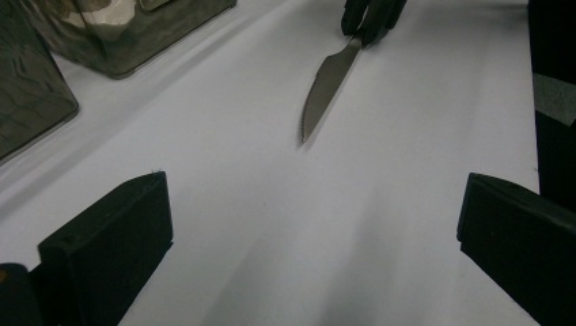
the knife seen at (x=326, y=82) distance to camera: 21.9 centimetres
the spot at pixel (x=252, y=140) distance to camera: 17.9 centimetres
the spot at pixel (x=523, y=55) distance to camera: 27.0 centimetres
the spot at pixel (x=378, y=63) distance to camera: 24.2 centimetres
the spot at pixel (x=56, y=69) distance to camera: 15.9 centimetres
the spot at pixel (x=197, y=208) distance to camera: 14.8 centimetres
